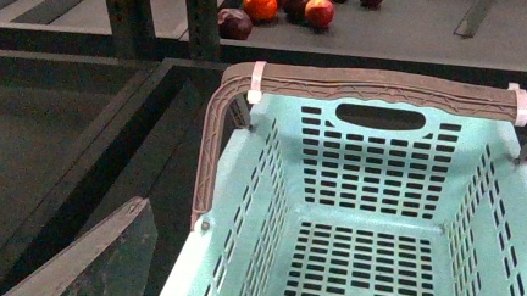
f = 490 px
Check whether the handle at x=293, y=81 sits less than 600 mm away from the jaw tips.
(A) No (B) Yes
(B) Yes
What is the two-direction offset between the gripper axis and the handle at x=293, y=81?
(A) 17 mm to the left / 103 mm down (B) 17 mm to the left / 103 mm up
(A) 17 mm to the left / 103 mm down
